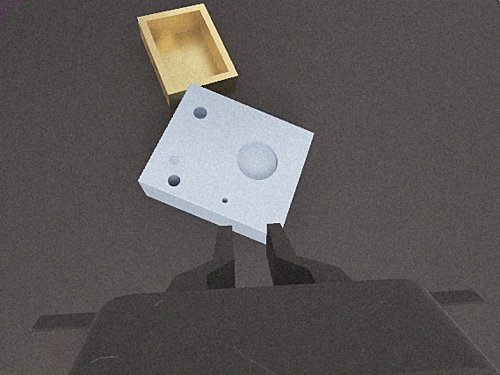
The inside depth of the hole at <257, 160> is 0.6 centimeters.
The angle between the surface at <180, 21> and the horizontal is 90°.
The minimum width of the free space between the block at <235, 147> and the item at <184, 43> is 0.5 centimeters.
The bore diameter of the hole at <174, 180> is 1.1 centimeters.
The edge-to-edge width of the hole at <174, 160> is 0.8 centimeters.
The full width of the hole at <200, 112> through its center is 1.3 centimeters.
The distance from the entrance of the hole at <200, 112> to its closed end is 1.2 centimeters.
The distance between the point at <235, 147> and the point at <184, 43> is 16.7 centimeters.
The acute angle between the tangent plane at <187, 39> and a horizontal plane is 0°.
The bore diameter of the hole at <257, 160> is 3.7 centimeters.
